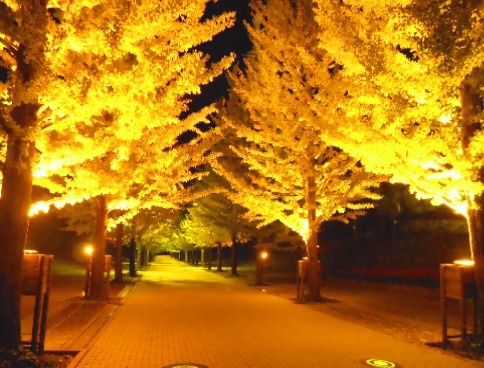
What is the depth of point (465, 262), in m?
8.79
